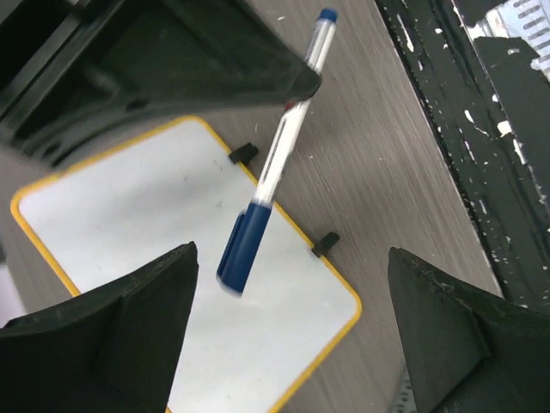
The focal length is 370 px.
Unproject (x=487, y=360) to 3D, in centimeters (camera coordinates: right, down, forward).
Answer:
(4.1, 3.0, 6.9)

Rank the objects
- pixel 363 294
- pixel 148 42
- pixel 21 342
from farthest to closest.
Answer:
1. pixel 363 294
2. pixel 148 42
3. pixel 21 342

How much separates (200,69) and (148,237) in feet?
0.801

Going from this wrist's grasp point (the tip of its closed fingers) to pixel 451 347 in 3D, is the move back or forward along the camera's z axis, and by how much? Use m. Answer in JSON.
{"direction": "back", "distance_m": 0.064}

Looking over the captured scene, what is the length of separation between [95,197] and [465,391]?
14.19 inches

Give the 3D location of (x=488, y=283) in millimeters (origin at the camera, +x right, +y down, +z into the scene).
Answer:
(218, 78, 363)

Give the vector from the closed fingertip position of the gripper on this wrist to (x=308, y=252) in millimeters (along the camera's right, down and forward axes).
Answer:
(30, 32, 259)

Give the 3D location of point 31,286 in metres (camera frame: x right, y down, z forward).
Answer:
(-0.408, 0.134, 0.643)

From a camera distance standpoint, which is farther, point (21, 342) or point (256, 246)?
point (256, 246)

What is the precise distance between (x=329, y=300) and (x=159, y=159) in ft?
0.771

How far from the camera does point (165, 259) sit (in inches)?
4.93

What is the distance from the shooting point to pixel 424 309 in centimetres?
10.3

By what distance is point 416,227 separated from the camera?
0.386 metres

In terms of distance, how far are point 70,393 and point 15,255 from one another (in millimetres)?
708

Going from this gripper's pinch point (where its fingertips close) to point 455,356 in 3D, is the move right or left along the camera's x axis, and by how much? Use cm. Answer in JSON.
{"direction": "right", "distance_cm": 3.5}

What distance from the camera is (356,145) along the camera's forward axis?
40.2 centimetres

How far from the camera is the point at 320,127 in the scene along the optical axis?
1.363 feet

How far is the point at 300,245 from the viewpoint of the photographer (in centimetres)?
40.9

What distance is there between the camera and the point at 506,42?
0.331 m

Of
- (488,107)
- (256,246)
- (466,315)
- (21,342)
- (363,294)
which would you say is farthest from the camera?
(363,294)

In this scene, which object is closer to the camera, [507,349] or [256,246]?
[507,349]

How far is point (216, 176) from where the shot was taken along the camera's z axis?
0.416 meters

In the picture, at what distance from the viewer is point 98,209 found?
361 mm

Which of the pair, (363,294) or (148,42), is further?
(363,294)

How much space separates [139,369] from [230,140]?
386 millimetres

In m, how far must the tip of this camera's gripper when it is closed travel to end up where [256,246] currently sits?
0.024
